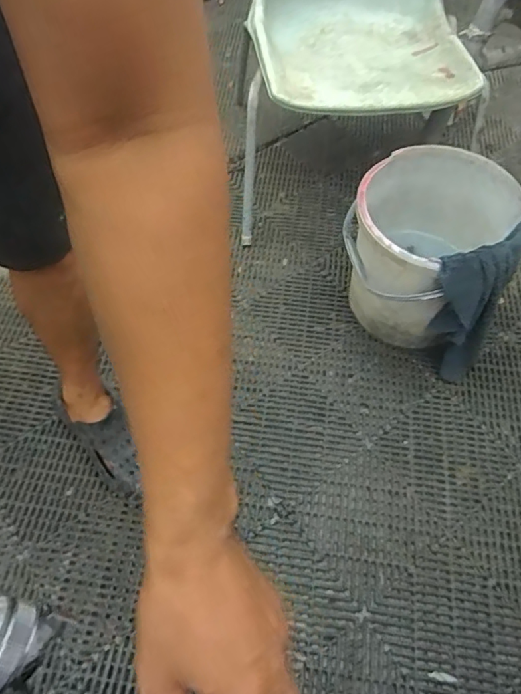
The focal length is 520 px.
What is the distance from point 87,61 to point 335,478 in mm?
877

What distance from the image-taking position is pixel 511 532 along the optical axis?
928 millimetres

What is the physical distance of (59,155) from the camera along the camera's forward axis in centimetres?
24.7

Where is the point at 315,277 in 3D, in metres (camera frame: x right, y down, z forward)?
(0.127, -0.164, 1.202)

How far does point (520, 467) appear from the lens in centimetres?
98.5

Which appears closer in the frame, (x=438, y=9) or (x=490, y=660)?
(x=490, y=660)

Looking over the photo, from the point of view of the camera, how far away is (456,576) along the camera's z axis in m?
0.90

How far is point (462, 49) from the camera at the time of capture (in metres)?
1.05

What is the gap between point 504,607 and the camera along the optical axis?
0.87m

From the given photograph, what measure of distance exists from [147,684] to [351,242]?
2.728ft

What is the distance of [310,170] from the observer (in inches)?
53.51

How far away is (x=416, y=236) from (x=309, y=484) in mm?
551

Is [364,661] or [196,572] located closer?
[196,572]

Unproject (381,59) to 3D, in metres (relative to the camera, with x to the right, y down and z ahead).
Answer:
(0.275, -0.657, 1.139)

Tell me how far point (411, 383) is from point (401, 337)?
0.10 meters

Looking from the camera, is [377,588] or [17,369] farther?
[17,369]

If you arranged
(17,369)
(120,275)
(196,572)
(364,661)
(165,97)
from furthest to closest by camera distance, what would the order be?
1. (17,369)
2. (364,661)
3. (196,572)
4. (120,275)
5. (165,97)

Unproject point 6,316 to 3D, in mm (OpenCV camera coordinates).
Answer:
(-563, -71, 1149)

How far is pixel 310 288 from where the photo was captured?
1.19 m

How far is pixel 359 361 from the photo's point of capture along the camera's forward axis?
1093 mm

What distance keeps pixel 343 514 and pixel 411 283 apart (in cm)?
42.3

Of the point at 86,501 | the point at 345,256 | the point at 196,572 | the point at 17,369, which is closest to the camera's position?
the point at 196,572

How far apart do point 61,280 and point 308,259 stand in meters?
0.64
